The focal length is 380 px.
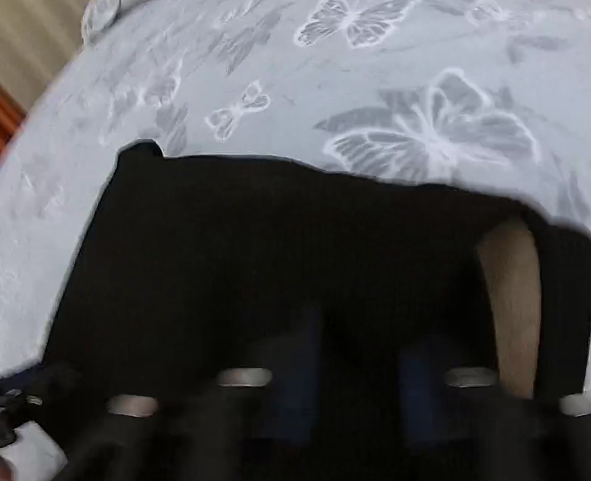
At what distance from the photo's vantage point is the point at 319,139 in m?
0.28

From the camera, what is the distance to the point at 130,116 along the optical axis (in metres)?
0.45

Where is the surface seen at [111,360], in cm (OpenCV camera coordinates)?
(-12.5, 8.1, 22.5)

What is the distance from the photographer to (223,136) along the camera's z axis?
0.34 m

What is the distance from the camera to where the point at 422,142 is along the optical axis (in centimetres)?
23.9

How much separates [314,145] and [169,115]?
215mm

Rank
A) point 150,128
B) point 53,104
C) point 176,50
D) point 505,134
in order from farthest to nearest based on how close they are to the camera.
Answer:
point 53,104 > point 176,50 > point 150,128 > point 505,134

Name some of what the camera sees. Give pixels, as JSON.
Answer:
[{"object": "pants", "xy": [268, 250]}]

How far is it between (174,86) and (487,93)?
369mm

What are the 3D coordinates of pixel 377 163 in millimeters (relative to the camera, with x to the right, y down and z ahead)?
(54, -51, 246)

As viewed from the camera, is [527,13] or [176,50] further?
[176,50]

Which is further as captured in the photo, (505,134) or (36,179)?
(36,179)

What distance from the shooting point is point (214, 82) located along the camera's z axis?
39.7 centimetres

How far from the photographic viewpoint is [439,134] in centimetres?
23.6

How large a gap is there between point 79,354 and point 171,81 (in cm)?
35.6

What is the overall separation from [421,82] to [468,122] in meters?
0.06

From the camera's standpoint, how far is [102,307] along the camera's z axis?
0.828 feet

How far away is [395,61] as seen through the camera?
0.29 metres
